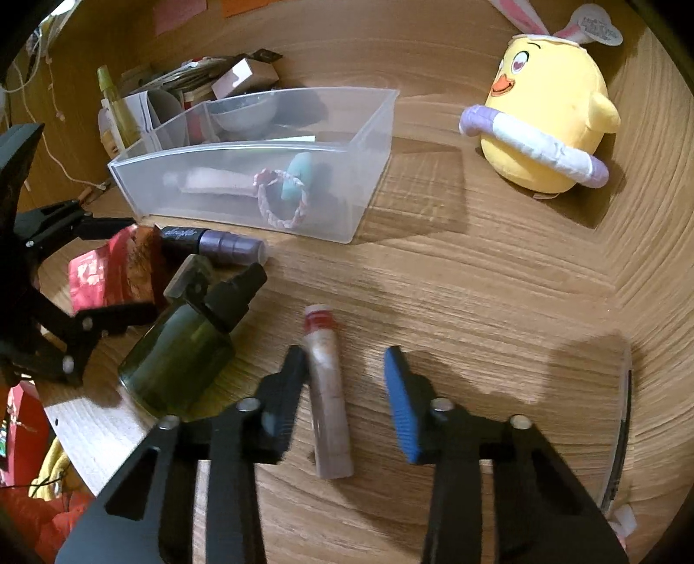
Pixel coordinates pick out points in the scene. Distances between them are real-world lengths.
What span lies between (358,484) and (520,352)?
4.33 inches

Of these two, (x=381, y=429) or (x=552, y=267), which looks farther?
(x=552, y=267)

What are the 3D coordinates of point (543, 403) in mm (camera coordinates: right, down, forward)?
(109, 62, 105)

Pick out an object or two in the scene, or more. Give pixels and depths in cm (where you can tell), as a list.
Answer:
- slim pinkish tube (328, 391): 10.6 cm
- yellow chick plush (547, 117)
- green spray bottle (178, 360): 10.0 cm

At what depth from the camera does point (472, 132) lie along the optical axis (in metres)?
0.209

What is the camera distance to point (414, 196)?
0.213m

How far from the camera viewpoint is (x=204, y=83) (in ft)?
0.880

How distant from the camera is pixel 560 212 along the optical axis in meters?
0.198

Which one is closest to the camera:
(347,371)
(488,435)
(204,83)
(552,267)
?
(488,435)

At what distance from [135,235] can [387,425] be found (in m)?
0.185

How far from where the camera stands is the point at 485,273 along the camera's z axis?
159 mm

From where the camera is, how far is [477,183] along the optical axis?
0.225 m

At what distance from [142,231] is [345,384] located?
0.526ft

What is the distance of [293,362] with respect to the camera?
101mm

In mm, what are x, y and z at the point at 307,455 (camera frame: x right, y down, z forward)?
(-16, 75, 103)

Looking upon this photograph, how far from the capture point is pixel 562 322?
0.131 meters

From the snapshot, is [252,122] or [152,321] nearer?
[152,321]

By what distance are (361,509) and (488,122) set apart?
26.7cm
